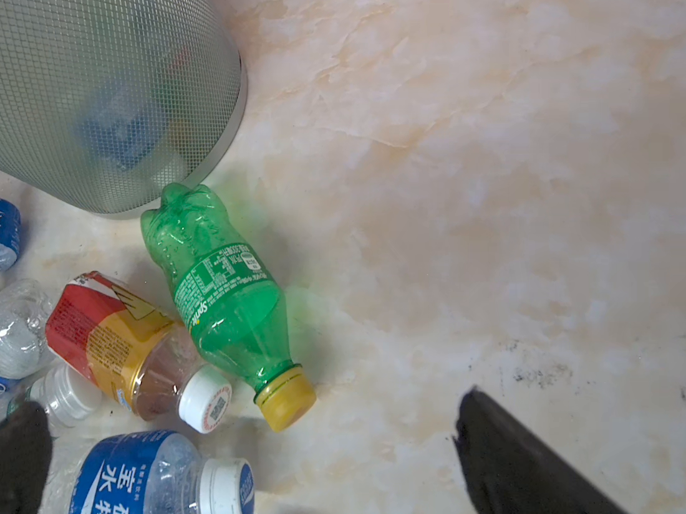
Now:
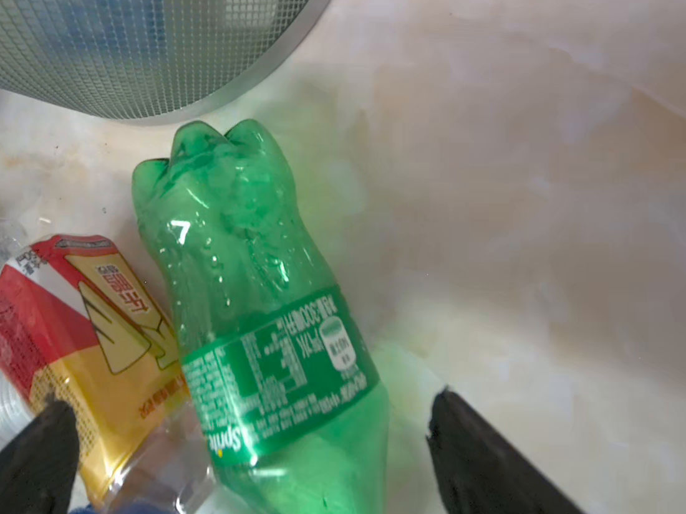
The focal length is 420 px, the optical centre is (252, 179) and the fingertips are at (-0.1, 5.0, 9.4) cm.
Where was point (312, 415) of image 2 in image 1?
[238, 284]
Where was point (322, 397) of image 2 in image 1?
[243, 277]
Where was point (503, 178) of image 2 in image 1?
[328, 190]
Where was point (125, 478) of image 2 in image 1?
[142, 380]
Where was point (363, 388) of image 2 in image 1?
[264, 278]
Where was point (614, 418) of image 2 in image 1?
[395, 282]
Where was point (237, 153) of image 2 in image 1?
[195, 196]
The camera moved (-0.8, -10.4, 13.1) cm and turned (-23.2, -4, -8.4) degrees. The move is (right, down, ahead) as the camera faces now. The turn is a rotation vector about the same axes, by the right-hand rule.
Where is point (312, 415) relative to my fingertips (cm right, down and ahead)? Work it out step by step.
Match in image 1: (238, 284)
Lens distortion: small
Corrected for the turn = (238, 284) rotated by (23.2, 4, 8.4) degrees = (265, 111)
Shift in y = 111 − 415 = -304 px
Pixels from centre = 111 − 179 = -68 px
Depth = (focal length × move down − pixels from centre × move ahead) / shift = (420 × (-10.4) − (-68) × 13.1) / (-304) = (-4368 − (-890.8)) / (-304) = -3477.2 / (-304) = 11.4 cm
Right of the camera ≈ 1.7 cm
Down from the camera ≈ 6.0 cm
From the fingertips = (right, down, depth) − fingertips = (1.7, 6.0, 11.4) − (-0.1, 5.0, 9.4) = (1.8, 1.0, 2.0) cm
If I closed now, would that point be between the fingertips? maybe
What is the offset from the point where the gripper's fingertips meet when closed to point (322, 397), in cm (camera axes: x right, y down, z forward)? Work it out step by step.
Match in image 1: (243, 277)
Lens distortion: small
Corrected for the turn = (243, 277) rotated by (23.2, 4, 8.4) degrees = (271, 105)
Shift in y = 105 − 397 = -292 px
Pixels from centre = 105 − 179 = -74 px
Depth = (focal length × move down − pixels from centre × move ahead) / shift = (420 × (-10.4) − (-74) × 13.1) / (-292) = (-4368 − (-969.4)) / (-292) = -3398.6 / (-292) = 11.6 cm
Right of the camera ≈ 1.9 cm
Down from the camera ≈ 5.7 cm
From the fingertips = (right, down, depth) − fingertips = (1.9, 5.7, 11.6) − (-0.1, 5.0, 9.4) = (2.0, 0.7, 2.2) cm
If I closed now, would that point be between the fingertips? no
